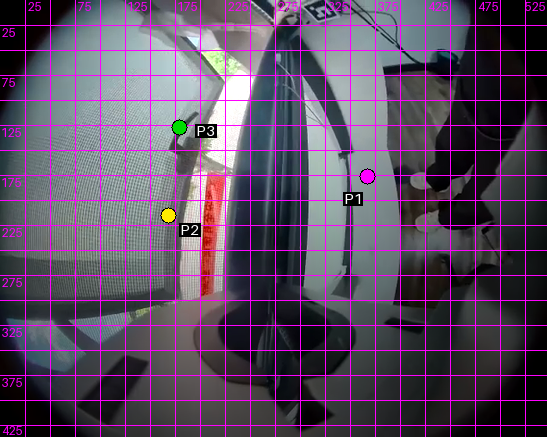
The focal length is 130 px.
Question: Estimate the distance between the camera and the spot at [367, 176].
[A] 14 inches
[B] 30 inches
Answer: [B] 30 inches

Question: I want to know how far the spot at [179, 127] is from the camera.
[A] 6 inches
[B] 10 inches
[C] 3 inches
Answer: [B] 10 inches

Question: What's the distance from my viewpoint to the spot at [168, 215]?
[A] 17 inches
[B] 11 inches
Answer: [B] 11 inches

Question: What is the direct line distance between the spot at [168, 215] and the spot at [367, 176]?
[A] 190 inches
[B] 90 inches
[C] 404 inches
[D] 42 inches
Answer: [D] 42 inches

